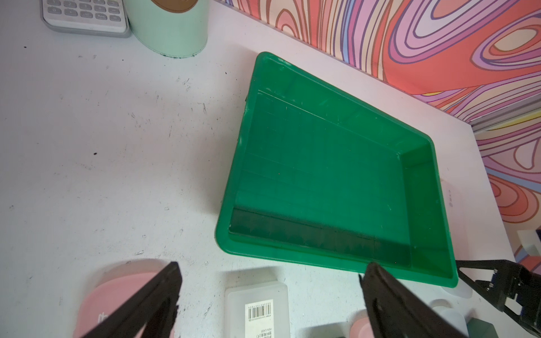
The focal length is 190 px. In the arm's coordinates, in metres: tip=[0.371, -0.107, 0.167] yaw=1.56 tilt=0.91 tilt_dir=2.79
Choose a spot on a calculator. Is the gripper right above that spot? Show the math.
Calculator: at (79, 17)
Where the gripper would land: (221, 256)
Error right in the image ≈ -0.193 m
Error up in the image ≈ 0.253 m
Image right, in the arm's axes = (cos(yaw), sin(yaw)) = (cos(1.56), sin(1.56)) = (0.011, 1.000)
Image up, in the arm's axes = (-sin(yaw), cos(yaw)) = (-1.000, 0.011)
Move = error right × image right + error up × image up = -0.193 × (0.011, 1.000) + 0.253 × (-1.000, 0.011) = (-0.255, -0.190) m
New position = tip + move = (0.371, -0.107) + (-0.255, -0.190) = (0.116, -0.297) m
Distance to move = √((-0.255)² + (-0.190)²) = 0.318 m
Lined up (within 0.02 m)? 0.318 ≥ 0.02, so no
